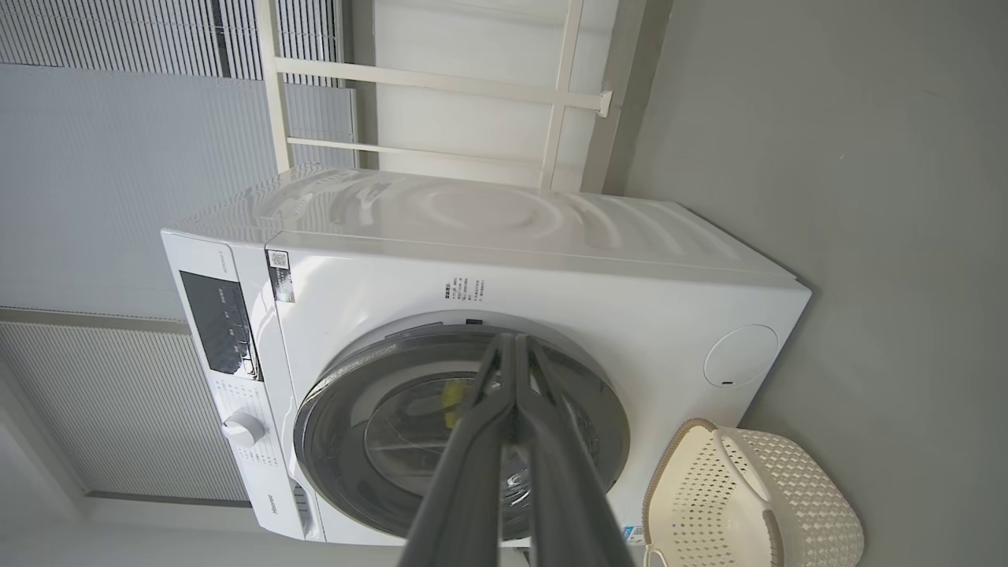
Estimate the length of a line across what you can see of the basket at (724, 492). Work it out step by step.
Physical span: about 26.1 cm
Edge pixels: (646, 492), (839, 492)
Span in the image = 839 - 646 = 193 px
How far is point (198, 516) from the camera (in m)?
1.710
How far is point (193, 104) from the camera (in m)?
1.052
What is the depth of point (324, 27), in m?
0.997
